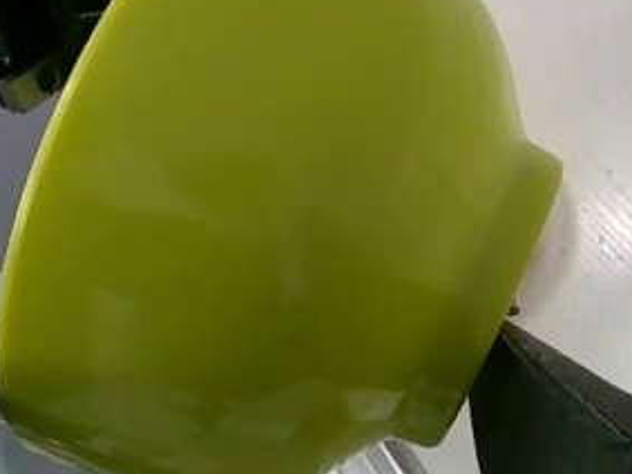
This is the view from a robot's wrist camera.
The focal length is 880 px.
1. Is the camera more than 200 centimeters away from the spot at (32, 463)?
no
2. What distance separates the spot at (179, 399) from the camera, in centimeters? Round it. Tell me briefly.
Seen from the camera, the spot at (179, 399) lies at a depth of 11 centimeters.
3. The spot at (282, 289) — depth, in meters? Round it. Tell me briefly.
The depth of the spot at (282, 289) is 0.11 meters.
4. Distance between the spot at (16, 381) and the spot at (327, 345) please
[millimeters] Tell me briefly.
Between the spot at (16, 381) and the spot at (327, 345), the distance is 41 millimeters.
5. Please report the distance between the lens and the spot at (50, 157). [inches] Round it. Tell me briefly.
The distance from the camera to the spot at (50, 157) is 4 inches.
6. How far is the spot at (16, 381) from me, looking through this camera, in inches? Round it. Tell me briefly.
In this image, the depth of the spot at (16, 381) is roughly 4 inches.
